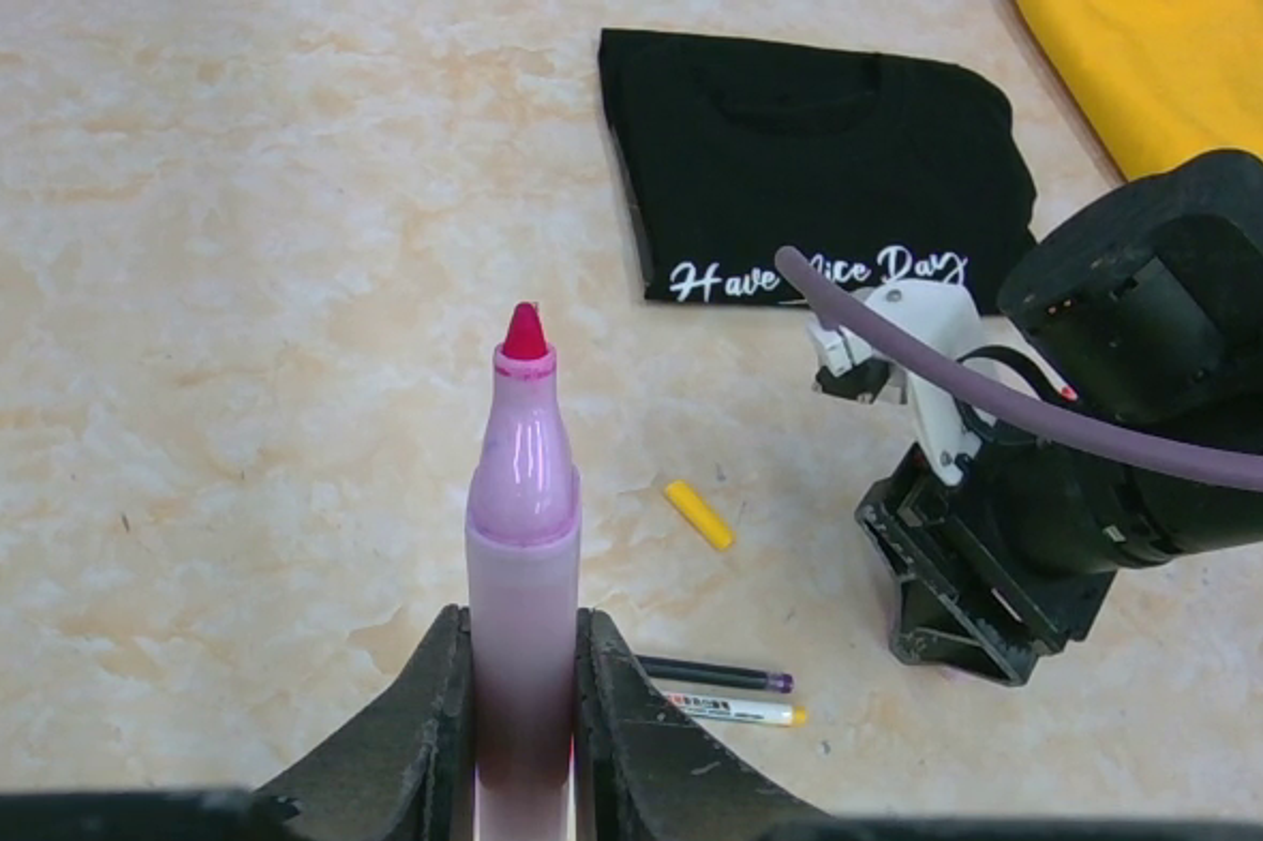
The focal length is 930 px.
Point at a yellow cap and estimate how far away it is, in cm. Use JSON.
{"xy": [681, 493], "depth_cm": 46.2}
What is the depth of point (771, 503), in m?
0.478
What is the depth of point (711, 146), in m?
0.553
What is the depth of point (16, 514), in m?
0.412
